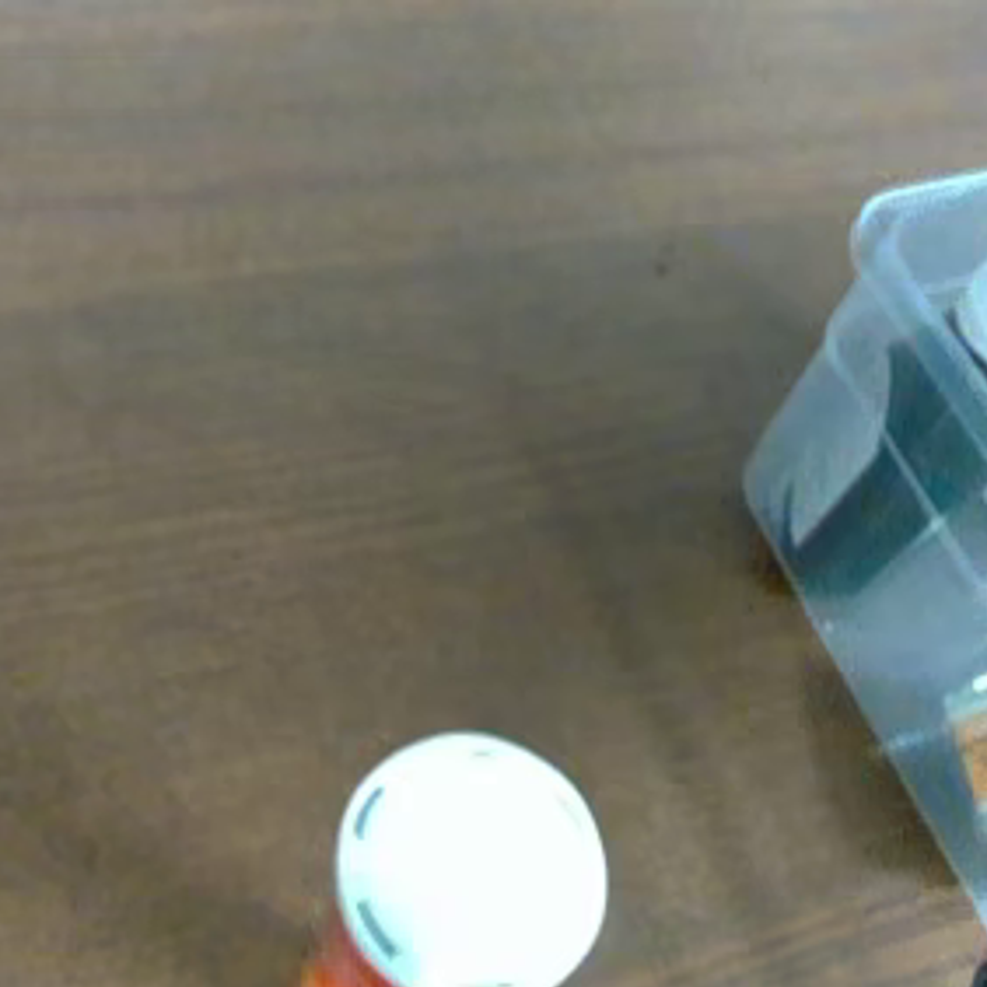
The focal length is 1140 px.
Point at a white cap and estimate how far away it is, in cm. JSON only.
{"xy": [470, 862], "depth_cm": 14.2}
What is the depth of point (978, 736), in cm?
27.0
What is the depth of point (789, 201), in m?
0.420
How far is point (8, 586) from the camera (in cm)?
29.7
